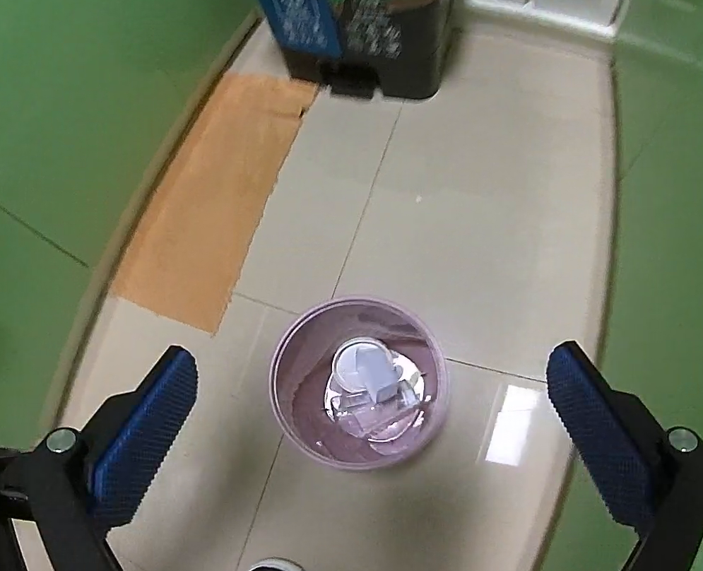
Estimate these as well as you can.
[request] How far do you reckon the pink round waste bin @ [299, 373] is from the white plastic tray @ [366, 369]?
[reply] I'd say 10 cm.
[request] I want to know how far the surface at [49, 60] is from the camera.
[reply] The depth is 50 cm.
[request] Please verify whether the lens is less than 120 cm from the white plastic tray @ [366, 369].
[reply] Yes
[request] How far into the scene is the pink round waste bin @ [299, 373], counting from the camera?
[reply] Depth: 61 cm.
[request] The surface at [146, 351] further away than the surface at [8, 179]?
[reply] Yes
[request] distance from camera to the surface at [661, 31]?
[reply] The camera is 48 cm from the surface at [661, 31].
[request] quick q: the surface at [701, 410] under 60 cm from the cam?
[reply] Yes
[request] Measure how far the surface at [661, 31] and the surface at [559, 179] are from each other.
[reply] Approximately 36 cm.
